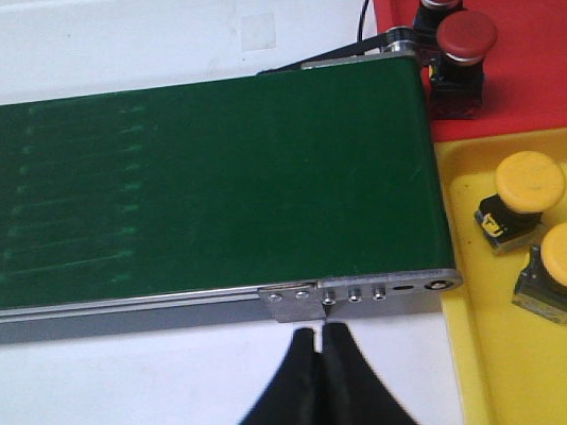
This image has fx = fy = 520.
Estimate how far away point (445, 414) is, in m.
0.319
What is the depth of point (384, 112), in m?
0.329
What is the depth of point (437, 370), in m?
0.330
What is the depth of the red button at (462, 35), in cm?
32.1
